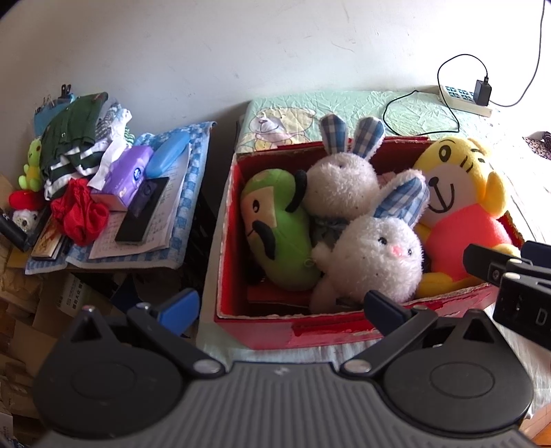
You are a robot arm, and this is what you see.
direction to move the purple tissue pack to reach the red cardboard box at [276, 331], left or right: right
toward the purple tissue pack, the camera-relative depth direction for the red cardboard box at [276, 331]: farther
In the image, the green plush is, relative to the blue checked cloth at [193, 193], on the right.
